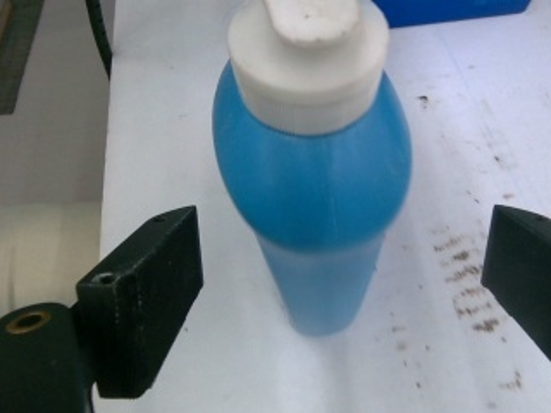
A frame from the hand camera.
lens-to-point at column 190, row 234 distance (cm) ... 9.4
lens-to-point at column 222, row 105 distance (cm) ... 10.6
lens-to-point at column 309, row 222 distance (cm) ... 10.3
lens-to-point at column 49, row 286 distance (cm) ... 39.5
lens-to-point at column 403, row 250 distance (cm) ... 24.4
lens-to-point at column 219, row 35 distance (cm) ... 34.8
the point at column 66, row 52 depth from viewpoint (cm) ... 124.7
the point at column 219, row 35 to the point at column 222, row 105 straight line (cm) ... 27.7
